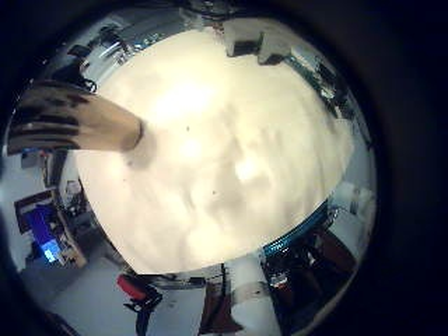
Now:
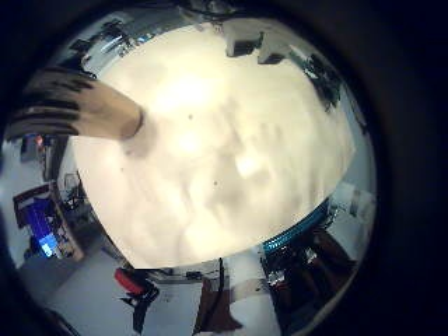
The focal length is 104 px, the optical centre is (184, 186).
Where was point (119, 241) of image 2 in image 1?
[122, 248]
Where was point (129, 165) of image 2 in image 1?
[131, 176]
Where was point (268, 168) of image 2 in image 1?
[267, 174]
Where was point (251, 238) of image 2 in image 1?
[251, 243]
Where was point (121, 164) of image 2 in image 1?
[122, 175]
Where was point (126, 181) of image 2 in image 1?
[128, 190]
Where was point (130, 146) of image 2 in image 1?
[132, 157]
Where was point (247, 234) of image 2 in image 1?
[247, 239]
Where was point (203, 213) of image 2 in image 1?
[204, 221]
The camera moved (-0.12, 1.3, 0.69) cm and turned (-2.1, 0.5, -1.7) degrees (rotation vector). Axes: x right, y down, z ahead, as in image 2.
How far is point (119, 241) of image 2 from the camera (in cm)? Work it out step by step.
Match in image 1: (122, 248)
Lens distortion: too large to triangulate
Depth ~ 34.9 cm
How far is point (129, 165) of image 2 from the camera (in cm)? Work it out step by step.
Match in image 1: (131, 176)
Lens distortion: too large to triangulate
Depth ~ 27.6 cm
